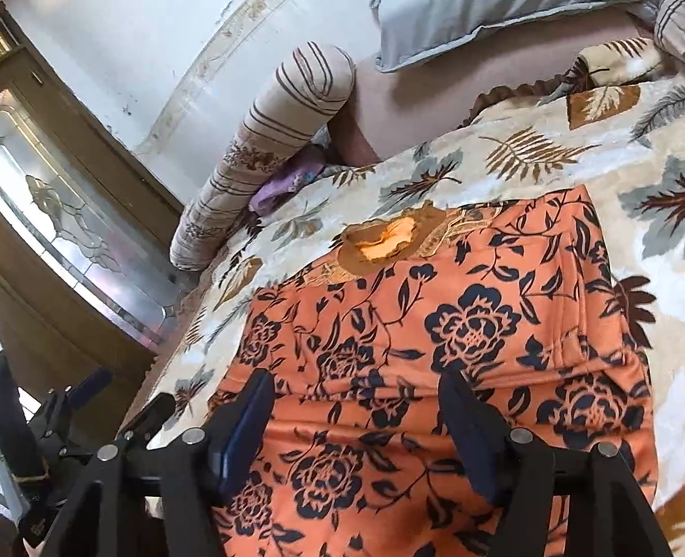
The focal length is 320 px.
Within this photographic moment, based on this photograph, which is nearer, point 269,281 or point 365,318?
point 365,318

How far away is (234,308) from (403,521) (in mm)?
521

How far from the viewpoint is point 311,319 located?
1.245 feet

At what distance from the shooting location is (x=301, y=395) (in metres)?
0.311

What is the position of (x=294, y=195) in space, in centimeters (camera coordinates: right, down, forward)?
(-11.3, -19.3, 71.5)

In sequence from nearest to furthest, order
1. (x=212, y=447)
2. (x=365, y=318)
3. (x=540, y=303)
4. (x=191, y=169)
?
1. (x=212, y=447)
2. (x=540, y=303)
3. (x=365, y=318)
4. (x=191, y=169)

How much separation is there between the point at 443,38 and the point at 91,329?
1291mm

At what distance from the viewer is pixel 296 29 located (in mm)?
696

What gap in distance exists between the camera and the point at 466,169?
41.4 cm

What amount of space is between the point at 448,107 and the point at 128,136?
1.317 m

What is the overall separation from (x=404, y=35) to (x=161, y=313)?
120.7cm

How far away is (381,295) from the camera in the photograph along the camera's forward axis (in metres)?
0.304

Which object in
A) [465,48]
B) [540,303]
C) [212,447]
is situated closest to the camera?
[212,447]

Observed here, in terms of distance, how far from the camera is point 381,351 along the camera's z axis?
269 mm

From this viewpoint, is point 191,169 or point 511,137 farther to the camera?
point 191,169

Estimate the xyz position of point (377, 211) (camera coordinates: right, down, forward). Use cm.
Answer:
(5.6, -10.6, 49.3)

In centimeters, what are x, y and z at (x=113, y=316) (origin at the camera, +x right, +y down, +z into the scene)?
(-85.3, 13.1, 94.5)

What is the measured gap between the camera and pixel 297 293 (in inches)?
16.96

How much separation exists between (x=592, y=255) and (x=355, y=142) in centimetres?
54.4

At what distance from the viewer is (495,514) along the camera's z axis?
126mm

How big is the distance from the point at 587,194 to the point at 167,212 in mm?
1407

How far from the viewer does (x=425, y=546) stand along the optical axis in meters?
0.134

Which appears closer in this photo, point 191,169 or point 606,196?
point 606,196
